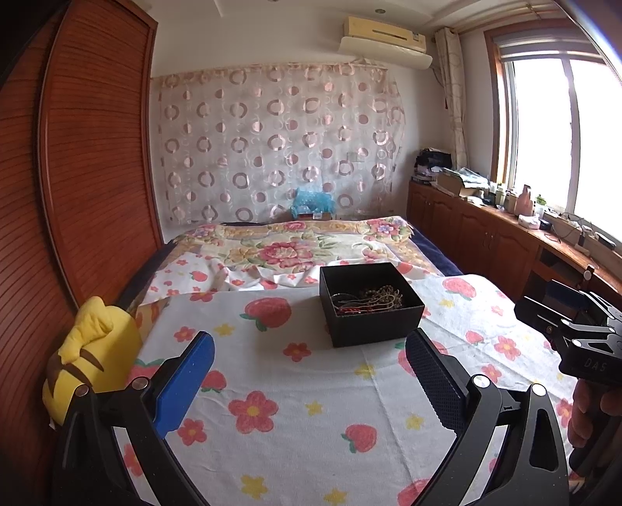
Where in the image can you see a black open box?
[369, 308]

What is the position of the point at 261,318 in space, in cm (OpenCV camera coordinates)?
(-7.7, 8.4, 36.5)

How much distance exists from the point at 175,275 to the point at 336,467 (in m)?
0.915

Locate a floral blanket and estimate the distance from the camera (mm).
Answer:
(292, 245), 1269 mm

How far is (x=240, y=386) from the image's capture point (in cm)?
25.2

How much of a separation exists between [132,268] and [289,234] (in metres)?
0.882

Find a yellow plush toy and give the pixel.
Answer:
(91, 350)

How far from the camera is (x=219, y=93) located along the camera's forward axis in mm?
1558

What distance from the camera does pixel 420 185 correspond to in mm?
1992

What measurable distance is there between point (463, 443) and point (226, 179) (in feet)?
7.219

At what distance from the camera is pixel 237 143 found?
1802 millimetres

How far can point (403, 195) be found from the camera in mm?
2209

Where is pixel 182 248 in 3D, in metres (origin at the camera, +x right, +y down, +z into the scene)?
(-0.662, -0.083, 1.109)

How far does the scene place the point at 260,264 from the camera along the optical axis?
108.6 cm

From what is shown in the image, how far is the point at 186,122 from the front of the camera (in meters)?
1.620

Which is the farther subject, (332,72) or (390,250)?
(332,72)

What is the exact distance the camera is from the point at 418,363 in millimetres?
90

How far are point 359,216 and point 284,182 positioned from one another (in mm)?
776

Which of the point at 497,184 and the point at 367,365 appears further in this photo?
the point at 497,184

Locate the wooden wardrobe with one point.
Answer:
(78,175)

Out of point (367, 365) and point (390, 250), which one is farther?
point (390, 250)
